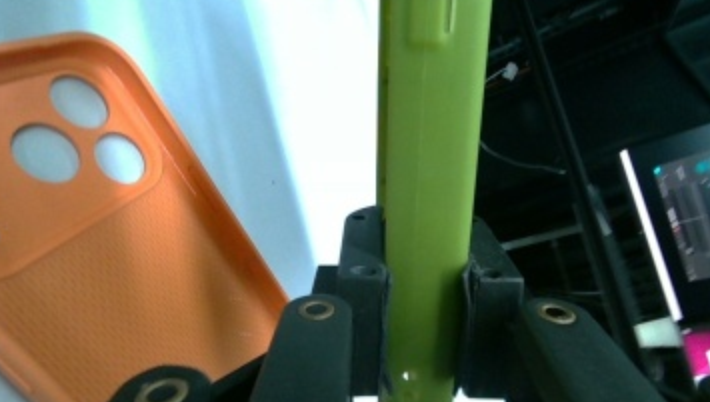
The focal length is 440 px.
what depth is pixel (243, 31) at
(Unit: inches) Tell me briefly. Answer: Roughly 8.4 inches from the viewpoint.
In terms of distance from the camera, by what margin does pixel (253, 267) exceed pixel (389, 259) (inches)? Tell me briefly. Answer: About 3.4 inches further away.
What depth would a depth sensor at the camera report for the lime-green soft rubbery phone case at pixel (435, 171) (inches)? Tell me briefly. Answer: It's about 2.8 inches away.
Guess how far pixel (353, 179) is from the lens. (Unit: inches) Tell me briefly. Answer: I'd say 10.4 inches.
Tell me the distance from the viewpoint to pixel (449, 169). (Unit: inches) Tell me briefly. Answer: Roughly 2.8 inches.
